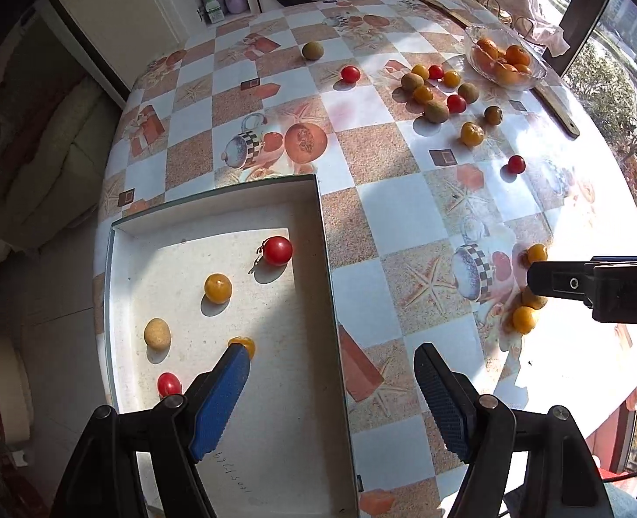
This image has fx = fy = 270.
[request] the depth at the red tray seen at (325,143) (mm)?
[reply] I don't see a red tray.
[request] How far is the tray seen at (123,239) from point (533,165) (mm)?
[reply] They're about 447 millimeters apart.
